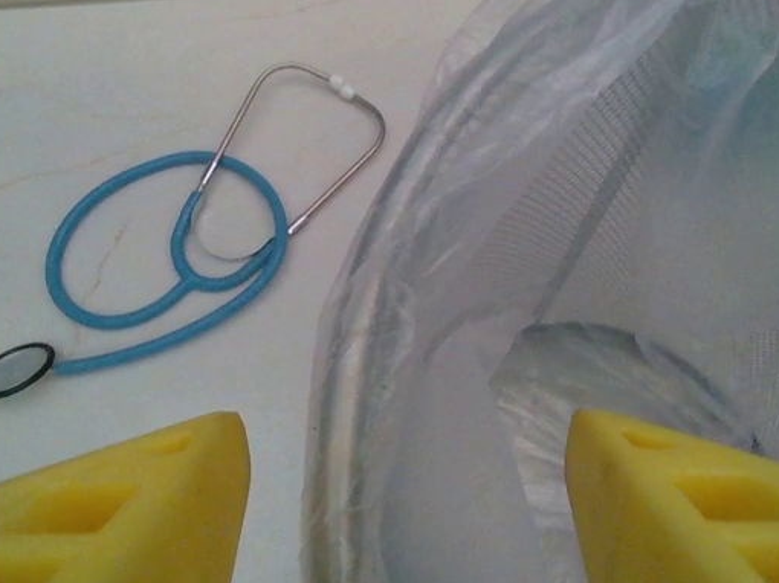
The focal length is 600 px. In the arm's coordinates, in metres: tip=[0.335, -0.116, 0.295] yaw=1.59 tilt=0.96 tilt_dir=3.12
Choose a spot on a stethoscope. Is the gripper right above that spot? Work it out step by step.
Stethoscope: pixel (20, 365)
Spot straight below the gripper: (378, 522)
Error right in the image: about -0.219 m
Error up in the image: about 0.084 m
Image right, in the arm's axes = (cos(yaw), sin(yaw)) = (cos(1.59), sin(1.59)) = (-0.019, 1.000)
Image up, in the arm's axes = (-sin(yaw), cos(yaw)) = (-1.000, -0.019)
Move = error right * image right + error up * image up = -0.219 * (-0.019, 1.000) + 0.084 * (-1.000, -0.019) = (-0.080, -0.221) m
Target = tip + move = (0.335, -0.116) + (-0.080, -0.221) = (0.255, -0.337) m
Length of the move = sqrt((-0.080)^2 + (-0.221)^2) = 0.235 m
Lined up (within 0.02 m)? 0.235 >= 0.02, so no
